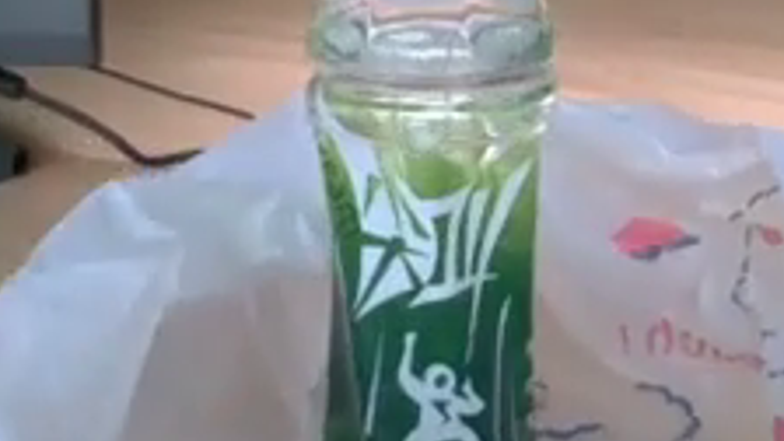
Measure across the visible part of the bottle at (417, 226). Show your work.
Physical span: about 6.1 cm
Edges: (330, 224), (533, 230)
Span in pixels = sqrt((533 - 330)^2 + (230 - 224)^2) = 203 px
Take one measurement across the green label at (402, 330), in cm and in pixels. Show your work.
Physical span: about 6.2 cm
Edges: (334, 330), (530, 330)
Span in pixels = 530 - 334 = 196 px
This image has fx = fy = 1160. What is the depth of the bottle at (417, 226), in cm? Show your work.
Depth = focal length * physical span / span in pixels = 1160 * 6.1 / 203 = 34.9 cm
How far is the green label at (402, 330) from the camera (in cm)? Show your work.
Depth = focal length * physical span / span in pixels = 1160 * 6.2 / 196 = 36.7 cm
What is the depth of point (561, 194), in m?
0.459
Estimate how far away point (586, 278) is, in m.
0.480
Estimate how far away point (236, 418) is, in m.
0.388
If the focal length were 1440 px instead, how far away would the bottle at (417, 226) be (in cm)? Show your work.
Depth = focal length * physical span / span in pixels = 1440 * 6.1 / 203 = 43.3 cm
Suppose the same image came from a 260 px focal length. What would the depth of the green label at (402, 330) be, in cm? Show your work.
Depth = focal length * physical span / span in pixels = 260 * 6.2 / 196 = 8.2 cm
